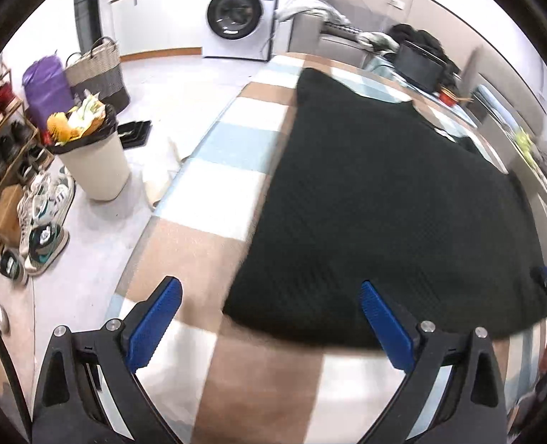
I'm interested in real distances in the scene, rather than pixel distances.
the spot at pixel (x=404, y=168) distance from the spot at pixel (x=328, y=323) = 18.8 centimetres.
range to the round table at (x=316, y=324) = Round table not visible.
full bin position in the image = (x=92, y=160)
